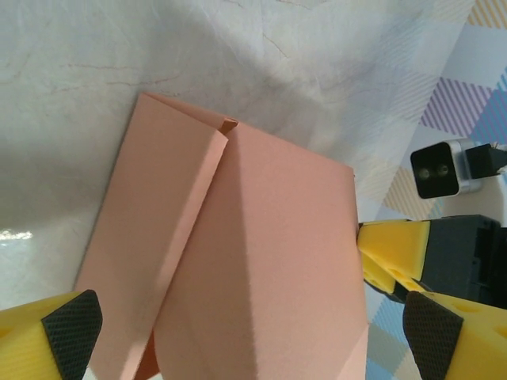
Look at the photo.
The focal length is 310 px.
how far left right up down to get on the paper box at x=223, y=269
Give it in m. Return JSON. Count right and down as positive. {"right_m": -0.009, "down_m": -0.005}
